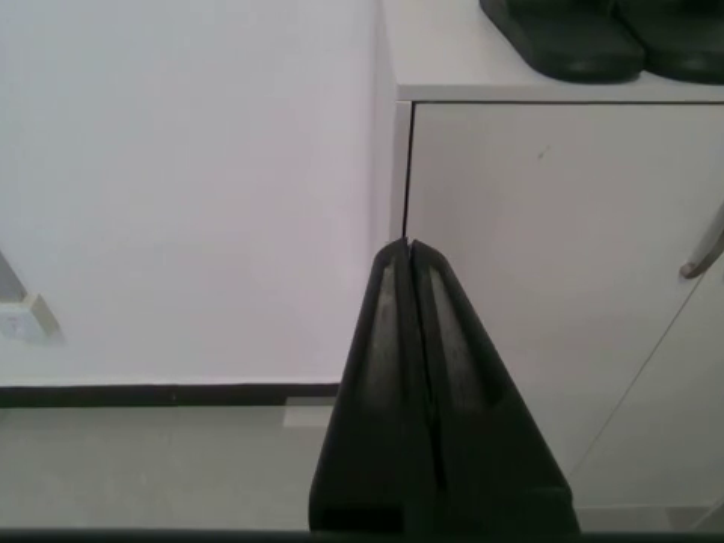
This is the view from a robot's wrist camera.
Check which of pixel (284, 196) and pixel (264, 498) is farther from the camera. pixel (264, 498)
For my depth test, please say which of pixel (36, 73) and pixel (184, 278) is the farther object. pixel (184, 278)
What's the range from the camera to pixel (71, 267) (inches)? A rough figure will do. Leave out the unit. 26
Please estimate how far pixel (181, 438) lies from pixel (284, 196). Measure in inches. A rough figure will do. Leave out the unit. 19
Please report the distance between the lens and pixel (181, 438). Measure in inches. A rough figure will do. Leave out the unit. 32
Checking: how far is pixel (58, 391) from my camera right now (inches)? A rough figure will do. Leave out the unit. 32
